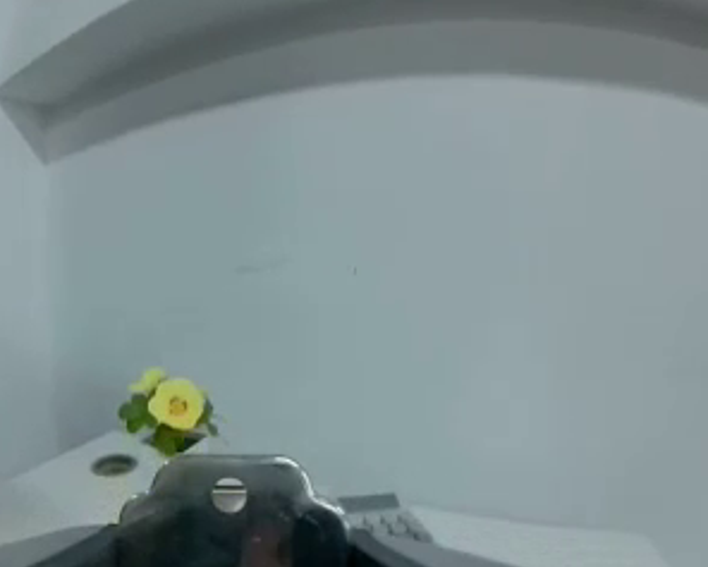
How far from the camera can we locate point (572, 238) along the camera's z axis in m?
0.479

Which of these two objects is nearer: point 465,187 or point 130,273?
point 465,187

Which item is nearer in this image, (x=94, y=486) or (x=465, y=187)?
(x=94, y=486)

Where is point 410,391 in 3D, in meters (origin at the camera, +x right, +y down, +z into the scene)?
(0.085, 0.151, 0.516)

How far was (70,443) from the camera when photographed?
66.2 cm

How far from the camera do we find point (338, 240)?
54.1cm

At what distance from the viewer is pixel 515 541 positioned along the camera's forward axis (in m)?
0.352

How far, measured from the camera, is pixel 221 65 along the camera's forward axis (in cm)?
58.3

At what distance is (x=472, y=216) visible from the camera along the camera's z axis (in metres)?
0.505

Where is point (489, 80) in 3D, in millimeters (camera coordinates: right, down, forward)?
(197, -283, 501)

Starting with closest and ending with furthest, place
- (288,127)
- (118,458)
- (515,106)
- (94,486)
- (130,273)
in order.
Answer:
(94,486)
(118,458)
(515,106)
(288,127)
(130,273)

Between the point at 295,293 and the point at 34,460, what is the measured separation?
794 mm

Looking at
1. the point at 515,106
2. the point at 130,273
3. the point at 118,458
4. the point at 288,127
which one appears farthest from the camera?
the point at 130,273

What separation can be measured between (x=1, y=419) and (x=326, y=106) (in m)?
0.935

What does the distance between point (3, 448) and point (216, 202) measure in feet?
2.486

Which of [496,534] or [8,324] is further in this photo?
[8,324]

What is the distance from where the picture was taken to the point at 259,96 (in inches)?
22.36

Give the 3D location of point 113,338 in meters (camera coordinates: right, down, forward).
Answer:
(-0.490, 0.101, 0.627)

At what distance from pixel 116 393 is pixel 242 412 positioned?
318 millimetres

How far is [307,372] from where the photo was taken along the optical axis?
547 mm

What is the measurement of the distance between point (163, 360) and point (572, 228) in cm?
68.8

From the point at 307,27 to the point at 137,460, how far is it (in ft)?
2.386

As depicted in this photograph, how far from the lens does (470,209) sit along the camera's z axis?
506 mm
